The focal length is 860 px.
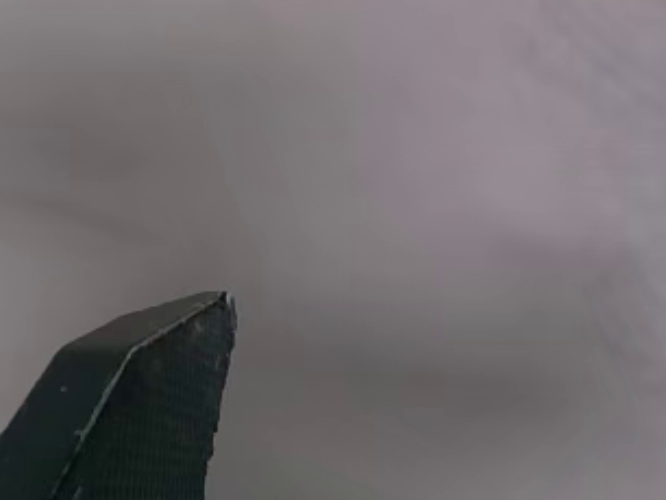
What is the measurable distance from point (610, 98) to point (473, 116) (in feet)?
0.086

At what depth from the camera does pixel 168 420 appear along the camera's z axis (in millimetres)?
84

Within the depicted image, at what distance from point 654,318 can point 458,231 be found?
1.41 inches

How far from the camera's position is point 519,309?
0.455 ft

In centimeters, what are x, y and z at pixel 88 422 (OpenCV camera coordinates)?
(-1.9, 1.3, 6.9)

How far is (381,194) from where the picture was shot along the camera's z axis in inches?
5.89

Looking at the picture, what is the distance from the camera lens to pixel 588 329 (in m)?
0.136

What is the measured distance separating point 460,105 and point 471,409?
0.058 m

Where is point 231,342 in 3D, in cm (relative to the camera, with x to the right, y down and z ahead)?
(-1.2, 1.1, 10.5)

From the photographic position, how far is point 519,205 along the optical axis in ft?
0.484

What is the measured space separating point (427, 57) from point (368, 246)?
0.042 m

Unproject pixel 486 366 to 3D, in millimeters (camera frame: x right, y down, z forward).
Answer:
(24, 18, 135)

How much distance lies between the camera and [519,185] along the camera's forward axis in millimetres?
149

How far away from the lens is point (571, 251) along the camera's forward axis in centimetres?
14.3

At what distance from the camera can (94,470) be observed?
69mm

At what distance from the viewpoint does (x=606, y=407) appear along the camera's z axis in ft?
0.429
